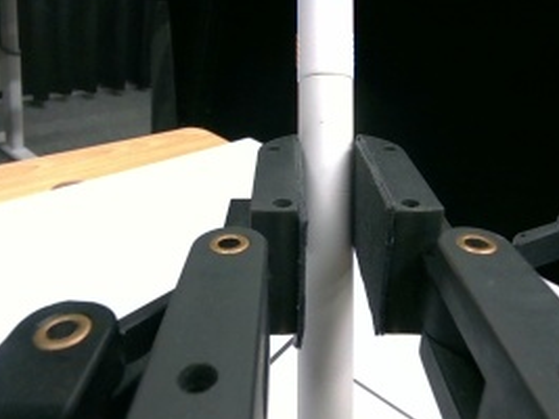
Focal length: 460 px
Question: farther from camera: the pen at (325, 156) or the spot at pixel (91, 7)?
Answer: spot at pixel (91, 7)

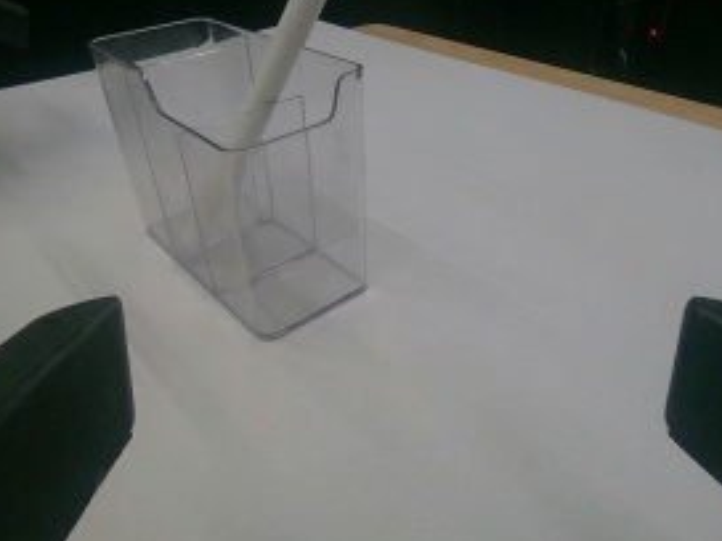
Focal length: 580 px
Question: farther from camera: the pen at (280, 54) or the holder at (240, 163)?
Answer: pen

